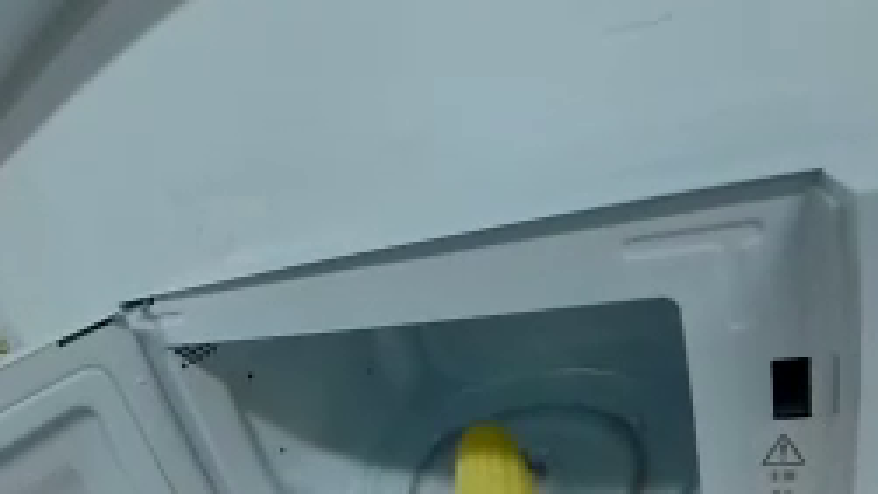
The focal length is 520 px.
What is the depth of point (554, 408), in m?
0.439
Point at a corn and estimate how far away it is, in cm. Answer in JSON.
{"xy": [498, 485], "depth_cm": 30.2}
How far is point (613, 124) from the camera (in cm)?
48.3
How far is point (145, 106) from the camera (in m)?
0.815
